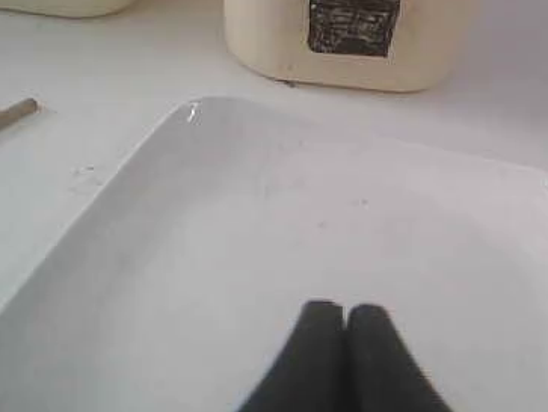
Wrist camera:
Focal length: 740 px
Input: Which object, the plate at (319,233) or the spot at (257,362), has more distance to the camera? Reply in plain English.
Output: In terms of distance to the camera, between the plate at (319,233) and the spot at (257,362) the larger belongs to the plate at (319,233).
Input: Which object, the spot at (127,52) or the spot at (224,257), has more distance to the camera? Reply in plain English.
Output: In terms of distance to the camera, between the spot at (127,52) and the spot at (224,257) the larger belongs to the spot at (127,52).
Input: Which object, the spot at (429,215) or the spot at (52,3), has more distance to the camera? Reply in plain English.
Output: In terms of distance to the camera, between the spot at (429,215) and the spot at (52,3) the larger belongs to the spot at (52,3).
